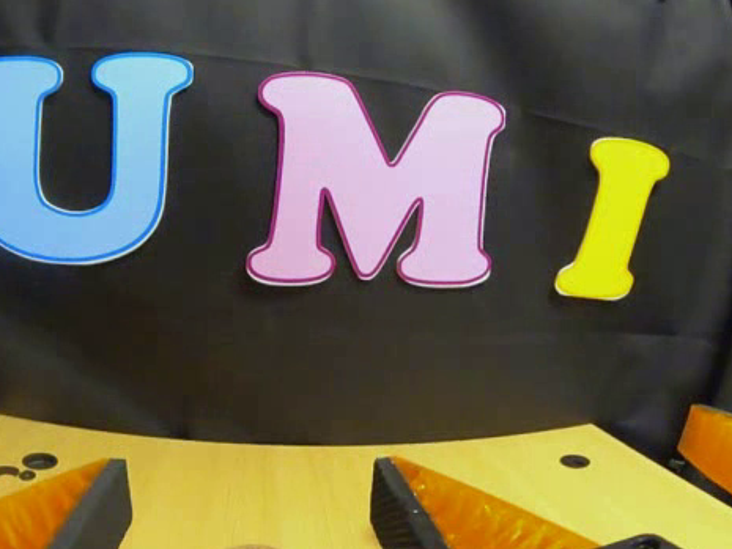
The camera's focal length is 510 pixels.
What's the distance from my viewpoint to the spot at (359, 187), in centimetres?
I'd say 67.3cm.
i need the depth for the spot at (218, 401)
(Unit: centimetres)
The camera is 71.7cm from the spot at (218, 401).
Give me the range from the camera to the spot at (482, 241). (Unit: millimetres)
Its depth is about 740mm.
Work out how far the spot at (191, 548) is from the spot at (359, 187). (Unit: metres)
Approximately 0.553m.
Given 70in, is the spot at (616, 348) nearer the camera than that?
yes
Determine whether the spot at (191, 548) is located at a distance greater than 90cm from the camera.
no
